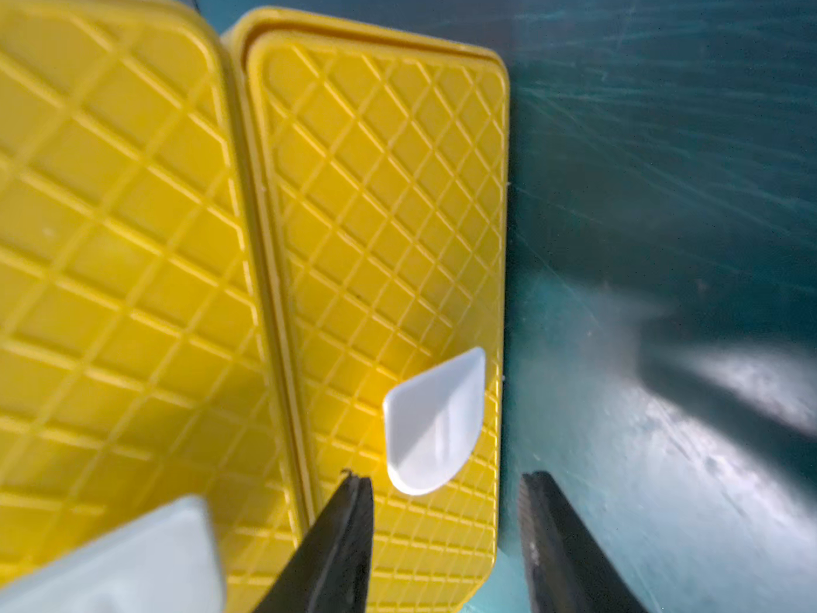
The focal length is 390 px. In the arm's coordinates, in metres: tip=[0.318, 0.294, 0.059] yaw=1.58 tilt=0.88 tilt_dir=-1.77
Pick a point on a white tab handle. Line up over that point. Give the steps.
White tab handle: pixel (435, 421)
Where the gripper would land: (567, 424)
Offset right in the picture ≈ -0.013 m
Offset up in the picture ≈ 0.014 m
Picture right, in the arm's axes = (cos(yaw), sin(yaw)) = (cos(1.58), sin(1.58)) = (-0.009, 1.000)
Picture up, in the arm's axes = (-sin(yaw), cos(yaw)) = (-1.000, -0.009)
Move = offset right × picture right + offset up × picture up = -0.013 × (-0.009, 1.000) + 0.014 × (-1.000, -0.009) = (-0.014, -0.013) m
New position = tip + move = (0.318, 0.294) + (-0.014, -0.013) = (0.304, 0.281) m
Distance to move = √((-0.014)² + (-0.013)²) = 0.019 m
Lined up to begin with (within 0.02 m)? 0.019 < 0.02, so yes
